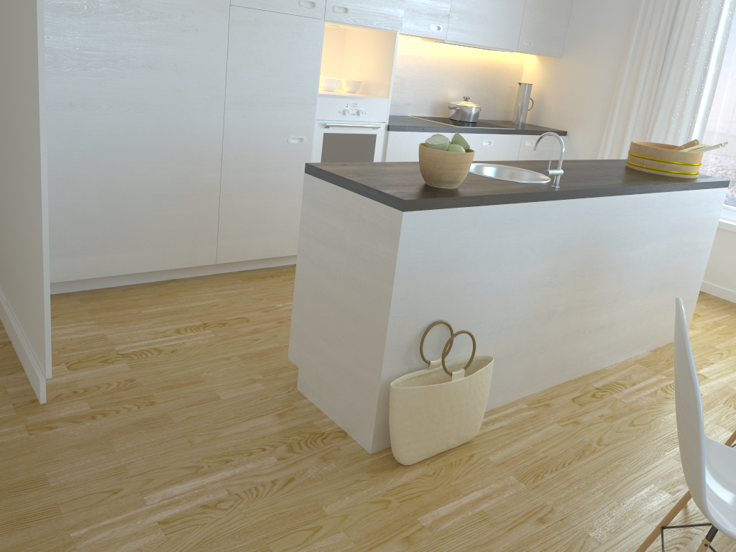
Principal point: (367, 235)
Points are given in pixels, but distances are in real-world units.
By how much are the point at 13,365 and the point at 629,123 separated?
4.41m

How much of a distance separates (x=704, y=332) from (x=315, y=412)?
8.67 ft

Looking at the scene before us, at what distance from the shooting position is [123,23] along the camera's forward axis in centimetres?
307

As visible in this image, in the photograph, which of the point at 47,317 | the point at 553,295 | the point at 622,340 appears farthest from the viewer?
the point at 622,340

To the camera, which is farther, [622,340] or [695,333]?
[695,333]

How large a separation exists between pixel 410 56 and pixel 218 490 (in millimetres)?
3756

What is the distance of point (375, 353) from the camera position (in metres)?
2.24

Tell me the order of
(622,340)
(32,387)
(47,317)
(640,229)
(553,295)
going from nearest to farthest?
(47,317)
(32,387)
(553,295)
(640,229)
(622,340)

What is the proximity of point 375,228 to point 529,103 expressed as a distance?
4.05 meters

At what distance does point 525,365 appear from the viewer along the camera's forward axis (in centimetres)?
278

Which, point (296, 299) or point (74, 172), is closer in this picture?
point (296, 299)

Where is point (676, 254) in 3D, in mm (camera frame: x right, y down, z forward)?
(1638, 97, 3376)

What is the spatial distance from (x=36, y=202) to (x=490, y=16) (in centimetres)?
366

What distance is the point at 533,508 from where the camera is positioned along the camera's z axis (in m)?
2.12

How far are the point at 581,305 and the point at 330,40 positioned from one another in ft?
8.54

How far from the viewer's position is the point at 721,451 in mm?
1719

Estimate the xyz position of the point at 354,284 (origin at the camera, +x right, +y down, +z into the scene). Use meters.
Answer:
(-0.05, 0.18, 2.30)

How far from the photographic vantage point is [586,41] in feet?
17.3

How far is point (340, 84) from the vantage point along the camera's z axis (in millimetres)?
4621

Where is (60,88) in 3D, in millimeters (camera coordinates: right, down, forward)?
(-1439, -692, 2980)

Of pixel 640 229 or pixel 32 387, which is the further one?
pixel 640 229

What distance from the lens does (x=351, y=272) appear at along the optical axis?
7.59ft

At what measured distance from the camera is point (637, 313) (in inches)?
130
